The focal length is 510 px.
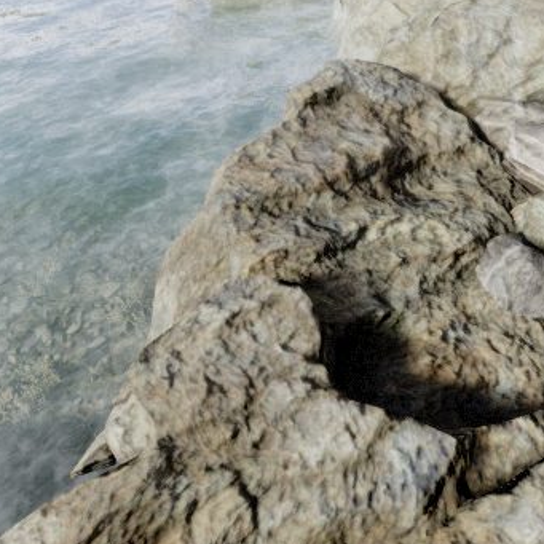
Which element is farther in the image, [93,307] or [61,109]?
[61,109]

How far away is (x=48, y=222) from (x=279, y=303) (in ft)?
16.8

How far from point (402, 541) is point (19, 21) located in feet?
55.3

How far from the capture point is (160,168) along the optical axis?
8442 millimetres

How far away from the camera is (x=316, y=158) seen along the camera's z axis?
3278 mm

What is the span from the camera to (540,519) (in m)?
1.92

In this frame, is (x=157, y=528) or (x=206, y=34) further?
(x=206, y=34)

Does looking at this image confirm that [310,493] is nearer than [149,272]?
Yes

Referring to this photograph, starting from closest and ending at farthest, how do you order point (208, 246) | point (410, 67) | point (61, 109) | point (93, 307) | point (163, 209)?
point (208, 246), point (410, 67), point (93, 307), point (163, 209), point (61, 109)

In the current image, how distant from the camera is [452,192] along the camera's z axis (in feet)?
11.0

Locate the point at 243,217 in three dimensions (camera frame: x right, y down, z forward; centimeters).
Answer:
(-15, -33, 306)

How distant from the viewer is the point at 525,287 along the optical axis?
2.78 metres

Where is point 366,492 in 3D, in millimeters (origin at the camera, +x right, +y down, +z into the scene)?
(386, 859, 2082)

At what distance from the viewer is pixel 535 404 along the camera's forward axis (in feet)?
8.26

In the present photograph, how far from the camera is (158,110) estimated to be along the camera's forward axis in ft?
33.2

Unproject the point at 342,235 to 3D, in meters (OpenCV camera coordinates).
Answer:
(0.42, -0.23, 2.97)

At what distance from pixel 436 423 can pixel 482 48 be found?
2.96 metres

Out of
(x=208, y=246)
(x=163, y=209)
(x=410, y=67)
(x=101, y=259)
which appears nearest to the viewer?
(x=208, y=246)

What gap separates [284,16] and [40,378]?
8.10 metres

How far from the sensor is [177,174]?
8353 millimetres

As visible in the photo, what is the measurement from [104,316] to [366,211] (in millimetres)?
3063

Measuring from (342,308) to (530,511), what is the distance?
1.22 m

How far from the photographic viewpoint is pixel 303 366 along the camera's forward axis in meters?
2.33
